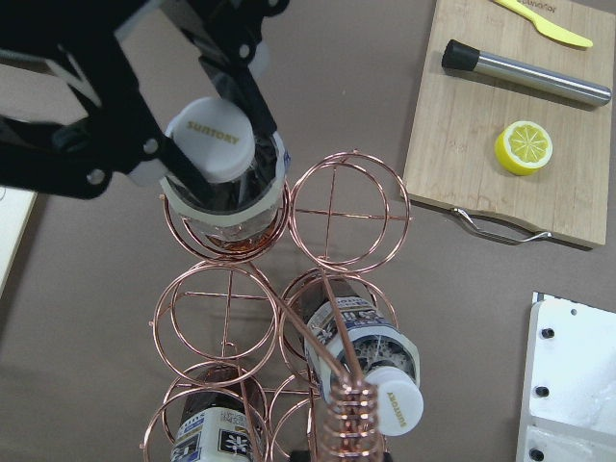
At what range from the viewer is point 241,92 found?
169mm

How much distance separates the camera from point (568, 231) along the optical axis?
0.499 meters

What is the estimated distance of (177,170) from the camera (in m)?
0.161

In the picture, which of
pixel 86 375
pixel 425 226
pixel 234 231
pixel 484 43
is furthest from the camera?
pixel 484 43

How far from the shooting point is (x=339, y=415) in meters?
0.191

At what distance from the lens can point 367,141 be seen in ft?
1.706

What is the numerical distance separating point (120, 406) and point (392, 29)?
526mm

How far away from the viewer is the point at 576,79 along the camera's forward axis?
20.79 inches

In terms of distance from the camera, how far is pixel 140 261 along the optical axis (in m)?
0.458

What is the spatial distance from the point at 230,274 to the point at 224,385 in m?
0.122

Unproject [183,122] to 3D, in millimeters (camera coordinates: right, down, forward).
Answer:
(-48, -42, 171)

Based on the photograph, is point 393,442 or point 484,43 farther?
point 484,43

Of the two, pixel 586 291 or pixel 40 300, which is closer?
pixel 40 300

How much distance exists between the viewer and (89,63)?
0.114 m

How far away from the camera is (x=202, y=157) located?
17.0cm

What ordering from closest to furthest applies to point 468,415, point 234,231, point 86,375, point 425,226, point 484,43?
1. point 234,231
2. point 86,375
3. point 468,415
4. point 425,226
5. point 484,43

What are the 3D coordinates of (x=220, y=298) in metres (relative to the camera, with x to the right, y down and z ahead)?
(-0.089, 0.067, 0.457)

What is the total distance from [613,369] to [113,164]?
52.5 cm

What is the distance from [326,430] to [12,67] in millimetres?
530

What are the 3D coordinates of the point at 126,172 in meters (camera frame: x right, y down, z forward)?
(-0.058, -0.020, 0.144)

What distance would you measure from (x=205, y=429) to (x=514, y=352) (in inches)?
13.24

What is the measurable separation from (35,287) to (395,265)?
367 mm

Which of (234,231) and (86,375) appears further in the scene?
(86,375)
